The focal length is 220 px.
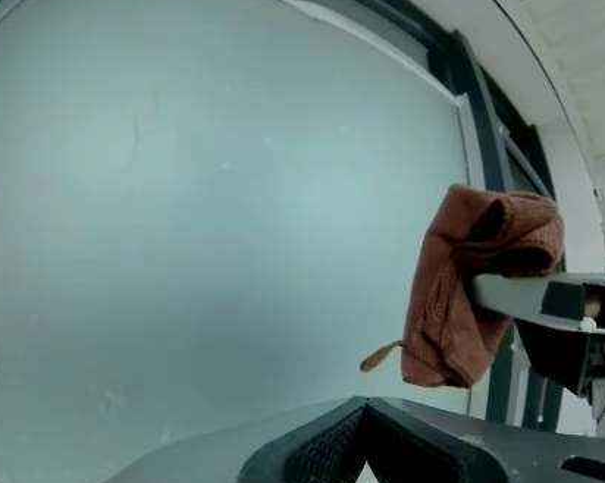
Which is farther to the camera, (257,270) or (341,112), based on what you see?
(341,112)

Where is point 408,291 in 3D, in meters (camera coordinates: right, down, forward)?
(0.216, 0.098, 0.409)

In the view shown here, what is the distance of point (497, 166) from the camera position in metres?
0.511

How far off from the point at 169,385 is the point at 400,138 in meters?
0.667

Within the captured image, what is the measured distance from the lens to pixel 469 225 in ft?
0.371

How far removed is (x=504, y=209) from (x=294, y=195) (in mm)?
321

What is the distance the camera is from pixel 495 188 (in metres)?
0.504

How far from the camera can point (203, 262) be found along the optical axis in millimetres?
311

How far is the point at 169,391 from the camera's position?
0.248 meters

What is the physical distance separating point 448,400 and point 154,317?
0.631m

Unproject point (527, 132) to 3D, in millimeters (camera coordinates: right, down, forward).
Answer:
(1517, -907, 1058)

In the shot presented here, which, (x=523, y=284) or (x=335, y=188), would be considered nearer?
(x=523, y=284)

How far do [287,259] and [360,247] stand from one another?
13.8 centimetres

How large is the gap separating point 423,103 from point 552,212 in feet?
2.373

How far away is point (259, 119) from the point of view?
396 millimetres

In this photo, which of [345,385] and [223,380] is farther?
[345,385]

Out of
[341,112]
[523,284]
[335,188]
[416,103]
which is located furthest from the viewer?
[416,103]

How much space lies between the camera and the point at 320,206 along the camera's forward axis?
1.282 ft

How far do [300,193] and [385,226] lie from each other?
0.592ft

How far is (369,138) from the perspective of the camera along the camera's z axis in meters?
0.475

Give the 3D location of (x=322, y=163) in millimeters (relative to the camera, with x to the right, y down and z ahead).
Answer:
(33, -145, 415)

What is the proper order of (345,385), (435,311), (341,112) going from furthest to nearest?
1. (341,112)
2. (345,385)
3. (435,311)

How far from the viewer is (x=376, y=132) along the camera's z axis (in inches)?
19.22
